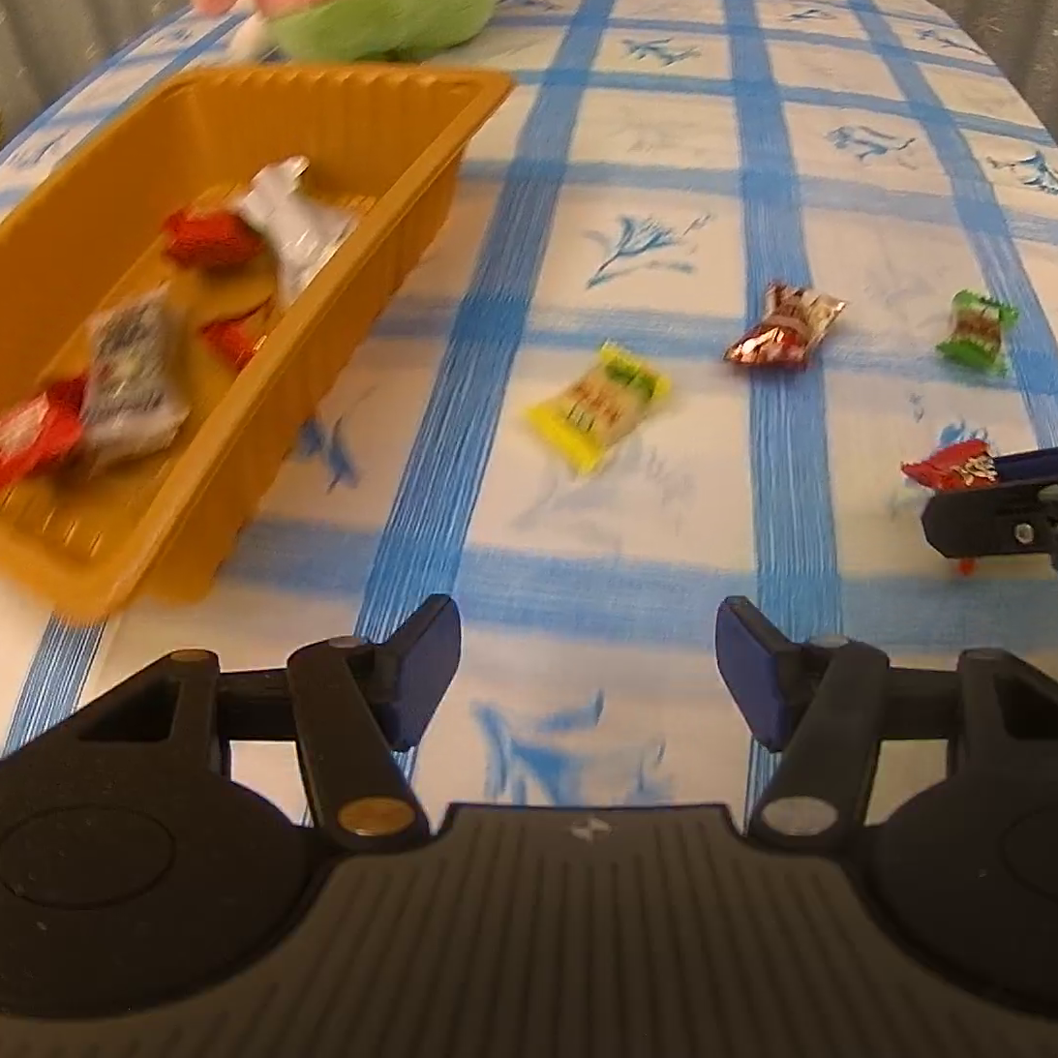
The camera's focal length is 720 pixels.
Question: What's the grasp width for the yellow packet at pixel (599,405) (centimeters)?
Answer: about 2.6 cm

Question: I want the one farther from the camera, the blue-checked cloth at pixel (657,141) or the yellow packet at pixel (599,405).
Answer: the blue-checked cloth

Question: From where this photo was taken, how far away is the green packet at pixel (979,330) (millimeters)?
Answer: about 254 mm

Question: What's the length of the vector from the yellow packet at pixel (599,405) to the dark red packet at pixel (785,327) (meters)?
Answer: about 0.075 m

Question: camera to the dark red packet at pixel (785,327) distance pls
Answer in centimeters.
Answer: about 25.4 cm

